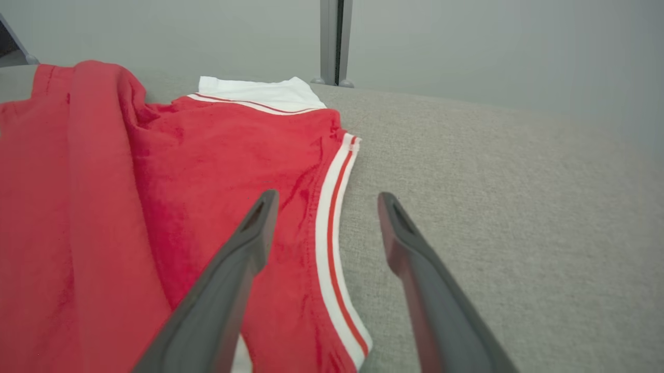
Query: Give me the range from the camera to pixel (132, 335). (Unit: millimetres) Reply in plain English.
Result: Looking through the camera, pixel (132, 335) is about 107 mm away.
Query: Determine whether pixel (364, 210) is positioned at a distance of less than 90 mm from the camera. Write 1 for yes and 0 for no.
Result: 0
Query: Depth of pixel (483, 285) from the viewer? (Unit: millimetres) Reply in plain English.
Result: The camera is separated from pixel (483, 285) by 146 mm.
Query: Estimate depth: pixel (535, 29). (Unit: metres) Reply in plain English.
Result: Seen from the camera, pixel (535, 29) lies at a depth of 0.463 m.
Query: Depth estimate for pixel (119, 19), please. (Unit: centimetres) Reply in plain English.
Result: Looking through the camera, pixel (119, 19) is about 61.2 cm away.
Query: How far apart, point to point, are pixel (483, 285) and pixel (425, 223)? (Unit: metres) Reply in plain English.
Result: Taking depth into account, pixel (483, 285) and pixel (425, 223) are 0.049 m apart.
